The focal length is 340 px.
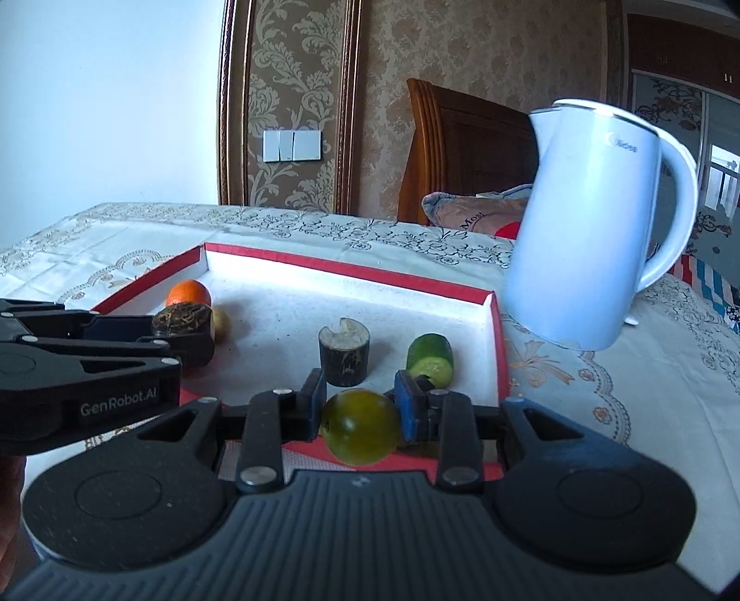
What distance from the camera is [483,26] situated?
1.093 meters

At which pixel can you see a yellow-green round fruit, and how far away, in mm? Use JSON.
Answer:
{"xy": [361, 427], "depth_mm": 112}

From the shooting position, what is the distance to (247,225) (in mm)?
534

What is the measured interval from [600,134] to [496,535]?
0.317 m

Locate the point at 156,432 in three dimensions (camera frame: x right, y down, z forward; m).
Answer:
(-0.049, 0.034, 0.068)

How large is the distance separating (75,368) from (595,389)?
13.08 inches

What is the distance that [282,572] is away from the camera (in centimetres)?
3.4

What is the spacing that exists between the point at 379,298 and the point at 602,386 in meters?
0.227

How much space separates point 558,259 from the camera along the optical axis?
0.284 meters

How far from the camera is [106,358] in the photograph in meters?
0.095

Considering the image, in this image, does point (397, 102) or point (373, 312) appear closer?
point (373, 312)

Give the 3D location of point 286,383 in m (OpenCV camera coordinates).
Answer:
(-0.051, 0.064, 0.234)

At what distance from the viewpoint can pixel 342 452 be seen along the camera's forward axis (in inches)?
4.53

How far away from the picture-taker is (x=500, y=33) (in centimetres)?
114.7

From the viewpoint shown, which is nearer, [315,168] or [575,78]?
[315,168]

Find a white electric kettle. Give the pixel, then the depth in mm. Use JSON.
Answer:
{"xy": [597, 226], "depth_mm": 254}

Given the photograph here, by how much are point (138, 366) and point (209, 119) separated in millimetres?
896

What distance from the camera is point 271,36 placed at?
2.411ft

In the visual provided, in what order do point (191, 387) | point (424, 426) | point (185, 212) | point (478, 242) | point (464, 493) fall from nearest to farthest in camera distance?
point (464, 493) < point (424, 426) < point (191, 387) < point (478, 242) < point (185, 212)
